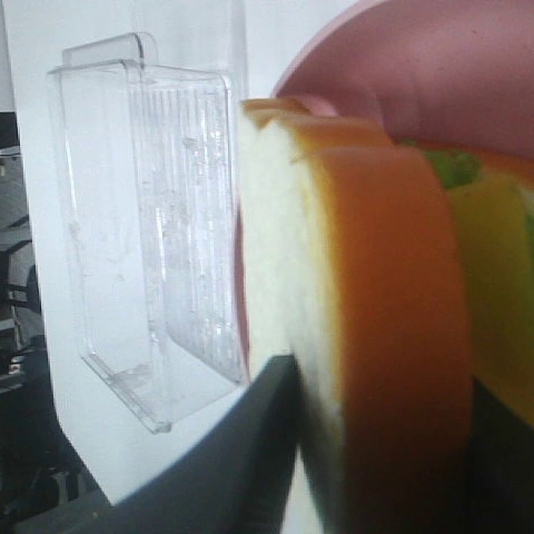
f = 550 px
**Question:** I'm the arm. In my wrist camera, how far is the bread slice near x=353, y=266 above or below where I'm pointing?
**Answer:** 0.043 m up relative to the gripper axis.

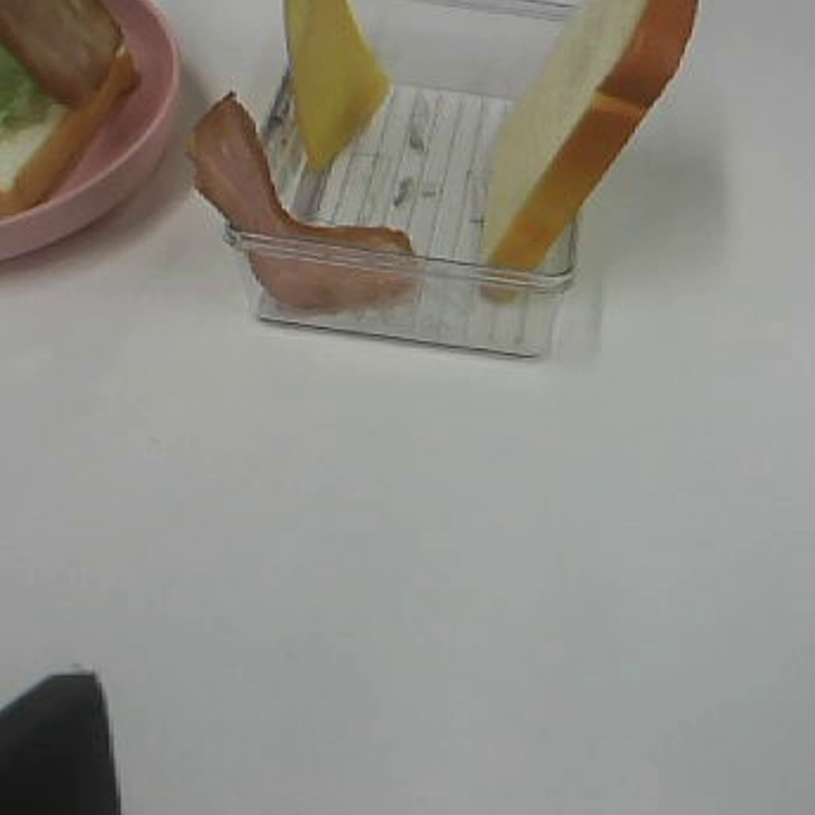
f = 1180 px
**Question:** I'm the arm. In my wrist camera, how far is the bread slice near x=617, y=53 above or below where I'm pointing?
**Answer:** 0.048 m up relative to the gripper axis.

